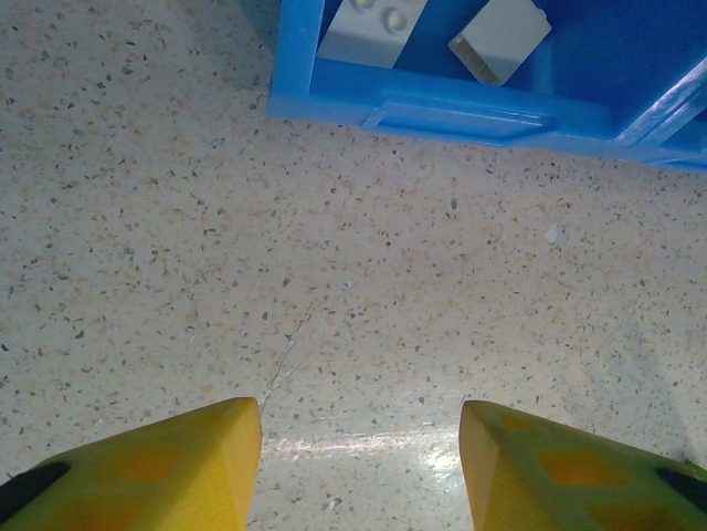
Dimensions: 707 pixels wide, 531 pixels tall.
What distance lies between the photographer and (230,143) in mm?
194

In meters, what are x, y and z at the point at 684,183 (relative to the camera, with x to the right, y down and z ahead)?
(0.204, -0.050, 0.262)

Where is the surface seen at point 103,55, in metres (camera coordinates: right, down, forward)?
(-0.105, -0.087, 0.178)

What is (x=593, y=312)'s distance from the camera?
9.97 inches

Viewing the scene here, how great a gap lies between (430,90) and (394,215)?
7.1 cm

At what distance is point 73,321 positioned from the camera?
7.24 inches

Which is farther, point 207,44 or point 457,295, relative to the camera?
point 457,295

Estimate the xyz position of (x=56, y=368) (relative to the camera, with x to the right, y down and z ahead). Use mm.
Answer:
(-128, 45, 184)

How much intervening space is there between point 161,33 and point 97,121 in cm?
4.6

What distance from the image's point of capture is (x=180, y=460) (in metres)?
0.066

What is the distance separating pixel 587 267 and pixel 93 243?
0.842ft

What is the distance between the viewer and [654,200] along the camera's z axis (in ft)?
0.844

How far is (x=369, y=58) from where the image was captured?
0.621 ft

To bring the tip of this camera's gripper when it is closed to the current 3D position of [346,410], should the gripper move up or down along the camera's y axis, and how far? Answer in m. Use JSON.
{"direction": "down", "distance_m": 0.040}

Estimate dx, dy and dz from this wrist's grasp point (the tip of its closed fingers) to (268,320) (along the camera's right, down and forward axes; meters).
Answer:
(-0.042, -0.008, 0.112)

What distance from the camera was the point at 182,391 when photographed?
0.198 meters

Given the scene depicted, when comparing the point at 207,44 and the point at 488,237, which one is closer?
the point at 207,44

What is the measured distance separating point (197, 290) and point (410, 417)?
0.128 meters

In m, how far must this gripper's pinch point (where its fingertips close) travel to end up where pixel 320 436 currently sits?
0.136

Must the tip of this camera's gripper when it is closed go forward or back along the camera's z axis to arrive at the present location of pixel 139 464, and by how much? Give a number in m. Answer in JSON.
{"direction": "back", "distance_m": 0.025}

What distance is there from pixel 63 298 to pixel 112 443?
0.142 m

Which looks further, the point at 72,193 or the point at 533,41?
the point at 533,41

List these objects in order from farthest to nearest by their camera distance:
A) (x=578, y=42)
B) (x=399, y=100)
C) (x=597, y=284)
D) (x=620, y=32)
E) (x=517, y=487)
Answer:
1. (x=597, y=284)
2. (x=578, y=42)
3. (x=620, y=32)
4. (x=399, y=100)
5. (x=517, y=487)

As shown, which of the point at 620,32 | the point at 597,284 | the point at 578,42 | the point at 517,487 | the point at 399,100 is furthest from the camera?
the point at 597,284

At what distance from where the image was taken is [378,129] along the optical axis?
18.4cm

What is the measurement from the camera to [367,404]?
22.2cm

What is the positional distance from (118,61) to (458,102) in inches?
5.59
